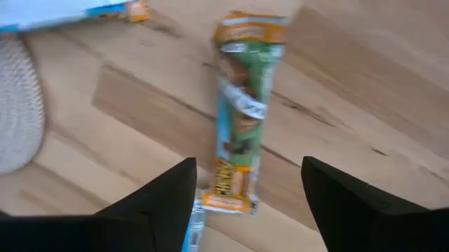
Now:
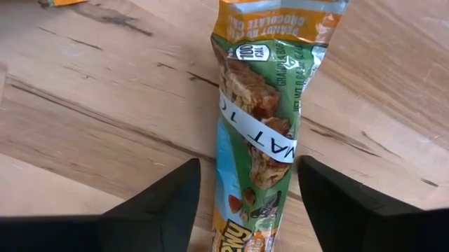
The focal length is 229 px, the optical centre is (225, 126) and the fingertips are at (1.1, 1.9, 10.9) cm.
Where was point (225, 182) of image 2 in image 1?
[219, 133]
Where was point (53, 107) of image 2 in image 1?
[126, 80]
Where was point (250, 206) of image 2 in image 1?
[233, 145]
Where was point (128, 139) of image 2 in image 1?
[166, 103]
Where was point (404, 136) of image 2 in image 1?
[354, 113]
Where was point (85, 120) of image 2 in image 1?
[143, 89]
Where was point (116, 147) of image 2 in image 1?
[159, 108]
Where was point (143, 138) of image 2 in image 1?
[174, 102]
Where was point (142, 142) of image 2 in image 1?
[173, 105]
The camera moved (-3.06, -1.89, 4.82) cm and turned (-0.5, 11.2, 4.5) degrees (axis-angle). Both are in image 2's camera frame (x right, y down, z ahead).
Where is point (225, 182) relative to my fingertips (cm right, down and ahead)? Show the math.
In image 1: (219, 133)
Lens distortion: small
Corrected for the turn = (219, 133) rotated by (0.5, -11.2, -4.5) degrees = (174, 133)
Disparity in x = 174 - 225 = -51 px
Pixels from centre = 174 - 225 = -51 px
Depth = (focal length · move right - pixels from centre · move ahead) / disparity = (229 · (-3.06) - (-51) · 4.82) / (-51) = (-700.74 - (-245.82)) / (-51) = -454.92 / (-51) = 8.9 cm
Right of the camera = (x - centre x) · depth / focal length = (225 - 225) · 8.9 / 229 = 0.0 cm
Down from the camera = (y - centre y) · depth / focal length = (182 - 126) · 8.9 / 229 = 2.2 cm
Offset = (right, down, depth) - fingertips = (0.0, 2.2, 8.9) - (1.1, 1.9, 10.9) = (-1.1, 0.3, -2.0) cm
Would closing now pinch that exact spot? yes
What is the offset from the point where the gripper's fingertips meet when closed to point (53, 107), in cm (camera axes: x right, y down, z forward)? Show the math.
In image 1: (126, 80)
Lens distortion: small
Corrected for the turn = (126, 80) rotated by (0.5, -11.2, -4.5) degrees = (63, 83)
Disparity in y = 83 - 107 = -24 px
Pixels from centre = 83 - 126 = -43 px
Depth = (focal length · move down - pixels from centre · move ahead) / disparity = (229 · (-1.89) - (-43) · 4.82) / (-24) = (-432.81 - (-207.26)) / (-24) = -225.55 / (-24) = 9.4 cm
Right of the camera = (x - centre x) · depth / focal length = (53 - 225) · 9.4 / 229 = -7.1 cm
Down from the camera = (y - centre y) · depth / focal length = (107 - 126) · 9.4 / 229 = -0.8 cm
Offset = (right, down, depth) - fingertips = (-7.1, -0.8, 9.4) - (1.1, 1.9, 10.9) = (-8.2, -2.7, -1.5) cm
Would closing now pinch that exact spot? no
